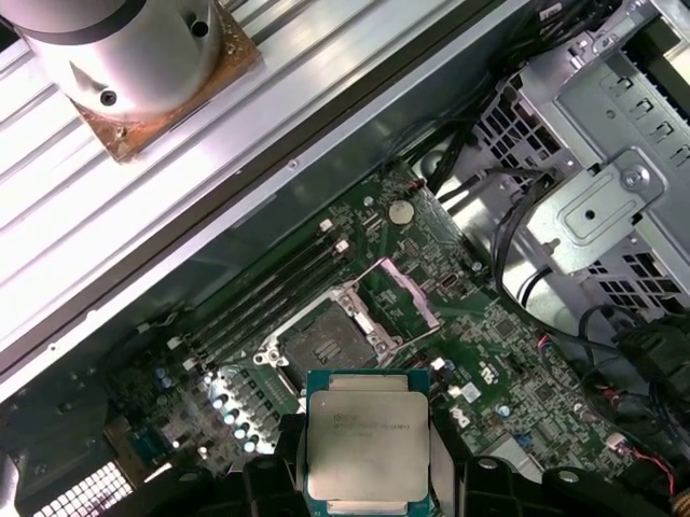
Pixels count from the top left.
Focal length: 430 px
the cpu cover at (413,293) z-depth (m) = 0.34
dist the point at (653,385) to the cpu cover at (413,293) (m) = 0.17
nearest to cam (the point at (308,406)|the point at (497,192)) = point at (308,406)
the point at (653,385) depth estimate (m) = 0.28
